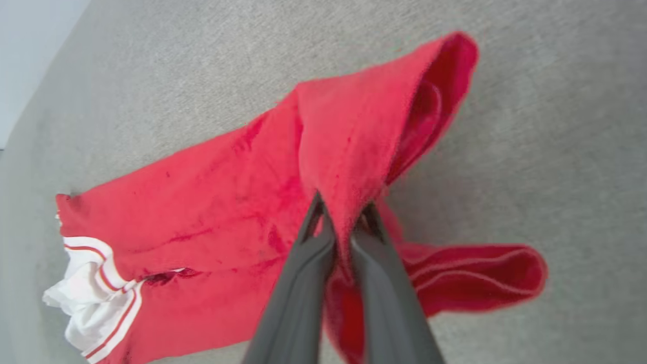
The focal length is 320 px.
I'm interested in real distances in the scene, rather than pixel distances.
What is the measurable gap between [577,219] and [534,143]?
1.46 inches

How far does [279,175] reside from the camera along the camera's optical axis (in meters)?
0.197

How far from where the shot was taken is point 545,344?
0.450 ft

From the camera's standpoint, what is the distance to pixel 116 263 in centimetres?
30.2

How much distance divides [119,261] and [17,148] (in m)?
0.407

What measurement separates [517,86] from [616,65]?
0.037 meters

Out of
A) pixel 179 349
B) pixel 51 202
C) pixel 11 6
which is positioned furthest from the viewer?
pixel 11 6

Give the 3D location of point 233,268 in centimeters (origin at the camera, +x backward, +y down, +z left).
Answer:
(-22.9, 6.2, 6.4)

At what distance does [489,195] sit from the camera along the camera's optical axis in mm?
144

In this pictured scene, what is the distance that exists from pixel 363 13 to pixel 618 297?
0.590 ft

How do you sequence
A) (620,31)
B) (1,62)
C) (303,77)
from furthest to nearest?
(1,62) > (303,77) > (620,31)

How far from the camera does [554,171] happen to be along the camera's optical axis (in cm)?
13.0

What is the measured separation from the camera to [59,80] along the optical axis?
41.1 centimetres

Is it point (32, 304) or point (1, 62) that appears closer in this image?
point (32, 304)

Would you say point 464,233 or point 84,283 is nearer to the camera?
point 464,233

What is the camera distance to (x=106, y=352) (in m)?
0.324

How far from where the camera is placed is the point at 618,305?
0.399ft

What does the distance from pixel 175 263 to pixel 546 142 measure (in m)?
0.262

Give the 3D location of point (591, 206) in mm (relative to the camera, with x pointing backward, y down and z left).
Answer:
(-125, 10, -112)

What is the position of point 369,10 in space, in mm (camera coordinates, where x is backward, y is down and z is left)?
(-169, -93, -25)

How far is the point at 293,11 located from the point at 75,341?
0.391m

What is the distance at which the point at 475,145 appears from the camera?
146 mm

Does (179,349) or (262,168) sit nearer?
(262,168)
